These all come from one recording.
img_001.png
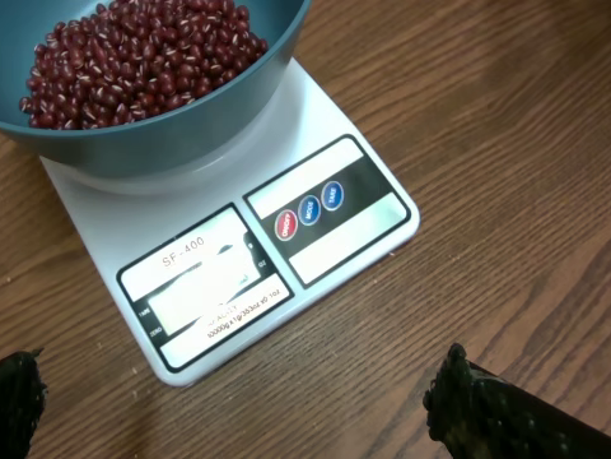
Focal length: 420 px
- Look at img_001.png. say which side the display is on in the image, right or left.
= left
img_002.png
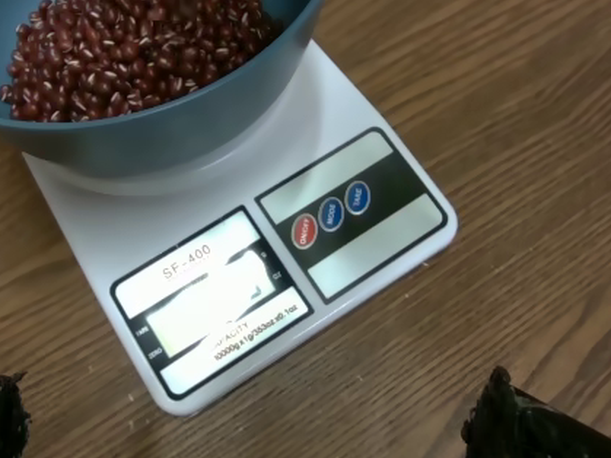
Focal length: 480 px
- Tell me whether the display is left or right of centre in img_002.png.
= left
